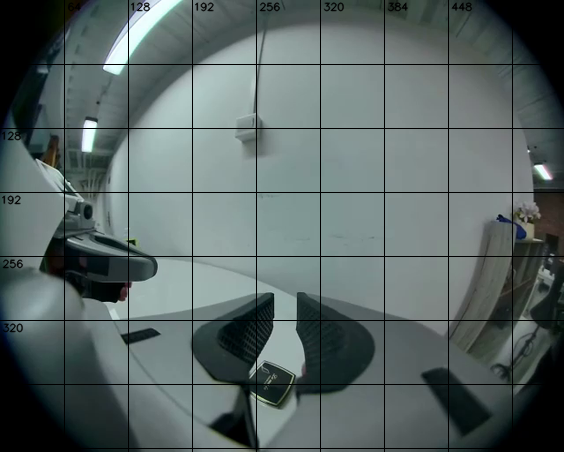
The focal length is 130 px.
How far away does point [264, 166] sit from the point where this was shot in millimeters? 458 mm
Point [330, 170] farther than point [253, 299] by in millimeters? 308 mm
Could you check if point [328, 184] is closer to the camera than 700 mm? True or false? true
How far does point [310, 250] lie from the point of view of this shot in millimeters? 458 mm
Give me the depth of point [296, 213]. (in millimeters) 453 mm
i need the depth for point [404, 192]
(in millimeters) 343 mm
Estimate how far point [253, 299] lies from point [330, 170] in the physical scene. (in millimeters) 428 mm
